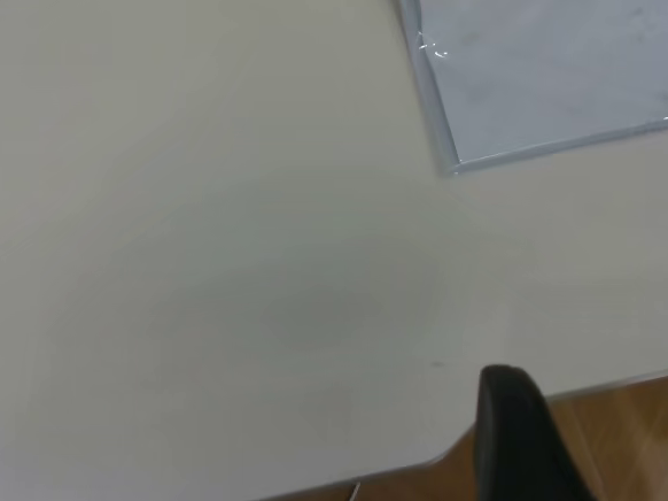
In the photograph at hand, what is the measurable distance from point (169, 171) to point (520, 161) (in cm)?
27.1

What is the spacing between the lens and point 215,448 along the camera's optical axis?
459 millimetres

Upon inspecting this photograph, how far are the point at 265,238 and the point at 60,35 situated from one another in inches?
10.57

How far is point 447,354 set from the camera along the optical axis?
0.479 m

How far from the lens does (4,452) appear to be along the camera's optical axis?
0.463 meters

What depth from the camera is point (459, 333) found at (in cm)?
48.4

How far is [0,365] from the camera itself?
0.488m

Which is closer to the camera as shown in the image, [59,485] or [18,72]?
[59,485]

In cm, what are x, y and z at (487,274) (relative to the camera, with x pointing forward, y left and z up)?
(50.2, -11.0, -1.7)

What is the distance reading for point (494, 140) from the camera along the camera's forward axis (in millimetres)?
546

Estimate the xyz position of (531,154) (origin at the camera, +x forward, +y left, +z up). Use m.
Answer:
(0.540, -0.152, 0.074)

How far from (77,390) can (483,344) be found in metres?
0.277

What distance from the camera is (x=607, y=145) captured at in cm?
54.1

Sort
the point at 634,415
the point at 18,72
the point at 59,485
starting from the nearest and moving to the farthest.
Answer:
1. the point at 59,485
2. the point at 18,72
3. the point at 634,415

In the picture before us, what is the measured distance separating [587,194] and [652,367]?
0.437ft

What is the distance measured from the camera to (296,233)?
20.51 inches

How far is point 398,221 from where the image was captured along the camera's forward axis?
0.522m

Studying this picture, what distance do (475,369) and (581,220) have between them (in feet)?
0.459

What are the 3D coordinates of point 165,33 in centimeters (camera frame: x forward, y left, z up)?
(60.5, 14.3, 18.4)

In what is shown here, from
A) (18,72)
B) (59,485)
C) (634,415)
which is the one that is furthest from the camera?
(634,415)

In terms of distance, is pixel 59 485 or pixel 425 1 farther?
pixel 425 1

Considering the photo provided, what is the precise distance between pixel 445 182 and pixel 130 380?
269mm
